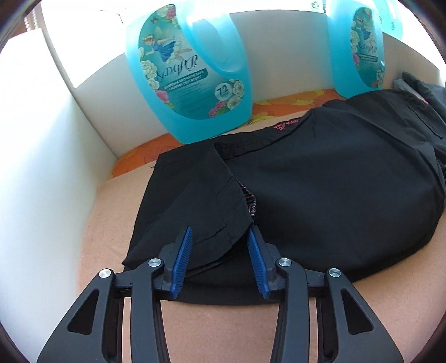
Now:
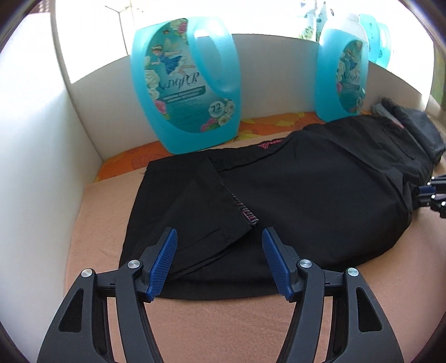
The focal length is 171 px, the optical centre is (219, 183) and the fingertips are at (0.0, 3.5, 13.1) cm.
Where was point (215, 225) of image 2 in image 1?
[223, 221]
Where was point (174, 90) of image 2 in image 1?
[174, 77]
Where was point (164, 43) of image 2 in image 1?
[155, 32]
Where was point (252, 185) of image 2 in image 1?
[267, 172]
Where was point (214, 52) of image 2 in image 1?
[212, 34]
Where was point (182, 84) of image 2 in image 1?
[181, 70]
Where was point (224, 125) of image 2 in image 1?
[235, 108]
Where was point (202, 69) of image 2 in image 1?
[201, 52]
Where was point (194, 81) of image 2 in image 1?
[193, 65]
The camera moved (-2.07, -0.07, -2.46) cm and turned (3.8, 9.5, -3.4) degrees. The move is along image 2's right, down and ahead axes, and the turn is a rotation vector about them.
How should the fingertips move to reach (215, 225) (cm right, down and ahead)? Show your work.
Match in image 1: (223, 221)
Lens distortion: small
Without the rotation = (223, 221) rotated by (-3.8, -9.5, 3.4) degrees = (192, 233)
Shift in x = 192 - 215 = -23 px
Pixels from centre = 192 - 219 = -27 px
Depth = (focal length × move right - pixels from centre × move ahead) / shift = (171 × (-2.07) - (-27) × (-2.46)) / (-23) = (-353.97 - 66.42) / (-23) = -420.39 / (-23) = 18.3 cm
Right of the camera = (x - centre x) × depth / focal length = (215 - 219) × 18.3 / 171 = -0.4 cm
Down from the camera = (y - centre y) × depth / focal length = (225 - 183) × 18.3 / 171 = 4.5 cm
Offset = (right, down, depth) - fingertips = (-0.4, 4.5, 18.3) - (0.0, 3.5, 13.1) = (-0.4, 1.0, 5.2) cm
Would the fingertips close on that exact spot? no
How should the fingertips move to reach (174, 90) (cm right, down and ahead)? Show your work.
Match in image 1: (174, 77)
Lens distortion: large, but it has little effect on this depth
Without the rotation = (174, 77) rotated by (-3.8, -9.5, 3.4) degrees = (151, 83)
Shift in x = 151 - 174 = -23 px
Pixels from centre = 151 - 219 = -68 px
Depth = (focal length × move right - pixels from centre × move ahead) / shift = (171 × (-2.07) - (-68) × (-2.46)) / (-23) = (-353.97 - 167.28) / (-23) = -521.25 / (-23) = 22.7 cm
Right of the camera ≈ -6.9 cm
Down from the camera ≈ -14.2 cm
Offset = (right, down, depth) - fingertips = (-6.9, -14.2, 22.7) - (0.0, 3.5, 13.1) = (-6.9, -17.7, 9.6) cm
Would the fingertips close on that exact spot? no
